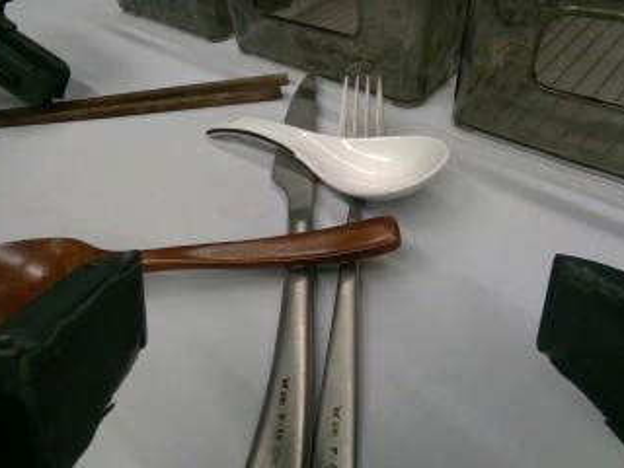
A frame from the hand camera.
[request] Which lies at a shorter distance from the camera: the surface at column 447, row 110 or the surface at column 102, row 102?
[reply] The surface at column 447, row 110.
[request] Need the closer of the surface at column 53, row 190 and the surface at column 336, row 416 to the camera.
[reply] The surface at column 336, row 416.
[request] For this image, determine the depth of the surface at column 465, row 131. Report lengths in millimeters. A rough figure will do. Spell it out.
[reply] Two hundred ten millimetres.
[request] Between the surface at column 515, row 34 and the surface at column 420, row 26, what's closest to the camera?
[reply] The surface at column 515, row 34.
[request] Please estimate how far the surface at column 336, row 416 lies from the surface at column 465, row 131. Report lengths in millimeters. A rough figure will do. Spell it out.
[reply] One hundred fifty-one millimetres.
